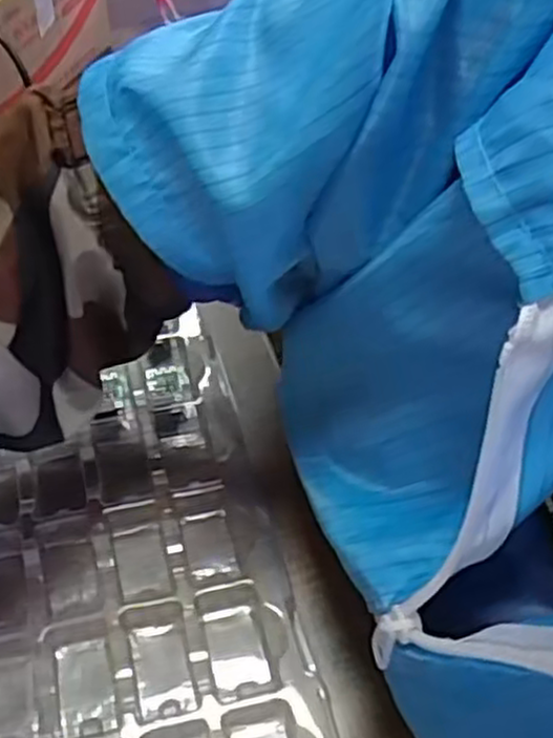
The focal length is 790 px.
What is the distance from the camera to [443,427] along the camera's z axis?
260 millimetres

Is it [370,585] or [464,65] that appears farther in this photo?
[370,585]

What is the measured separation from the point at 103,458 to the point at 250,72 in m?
0.20

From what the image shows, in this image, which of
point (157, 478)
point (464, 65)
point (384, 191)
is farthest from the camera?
point (157, 478)

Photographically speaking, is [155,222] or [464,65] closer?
[464,65]

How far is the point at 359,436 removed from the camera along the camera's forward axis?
294mm

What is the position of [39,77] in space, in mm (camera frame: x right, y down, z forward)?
(-165, -202, 530)

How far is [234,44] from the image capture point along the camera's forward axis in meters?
0.24

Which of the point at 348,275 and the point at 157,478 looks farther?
the point at 157,478

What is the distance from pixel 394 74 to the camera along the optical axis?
0.691 ft

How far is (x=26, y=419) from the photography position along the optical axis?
264mm

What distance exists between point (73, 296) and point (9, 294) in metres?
0.02

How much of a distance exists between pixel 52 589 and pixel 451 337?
199 mm

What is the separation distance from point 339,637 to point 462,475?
10.4 centimetres

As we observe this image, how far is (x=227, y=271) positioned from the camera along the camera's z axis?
271mm

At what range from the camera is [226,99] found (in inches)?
9.22

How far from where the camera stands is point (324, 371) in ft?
1.01

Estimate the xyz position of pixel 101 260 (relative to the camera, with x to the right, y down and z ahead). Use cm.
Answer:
(-5.8, -3.6, 25.7)

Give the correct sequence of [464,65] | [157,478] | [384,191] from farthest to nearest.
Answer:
1. [157,478]
2. [384,191]
3. [464,65]

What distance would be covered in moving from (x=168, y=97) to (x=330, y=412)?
13.6 cm

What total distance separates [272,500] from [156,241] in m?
0.15

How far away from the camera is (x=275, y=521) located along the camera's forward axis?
13.94 inches

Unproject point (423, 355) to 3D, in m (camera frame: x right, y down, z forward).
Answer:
(0.043, -0.004, 0.247)
